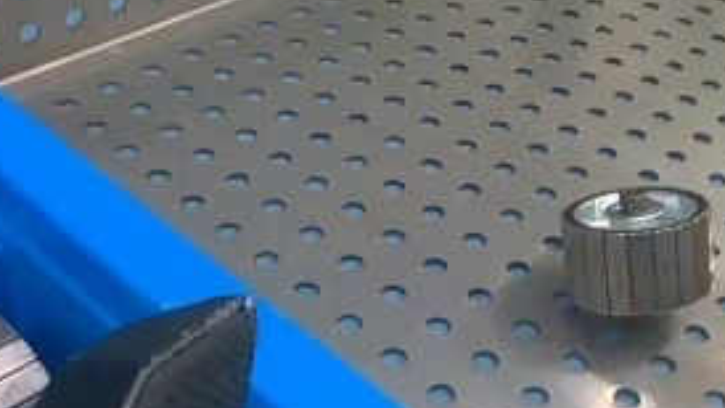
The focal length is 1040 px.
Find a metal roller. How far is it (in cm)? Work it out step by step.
Pixel: (636, 245)
Edges: (564, 251), (710, 251)
Size in the image = 710 - 564 = 146 px
Actual size ~ 3.4 cm
Distance from the camera = focal length * actual size / size in the image = 1040 * 3.4 / 146 = 24.2 cm
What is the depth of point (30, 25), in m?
0.30
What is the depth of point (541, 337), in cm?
24.7
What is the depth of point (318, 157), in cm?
29.2
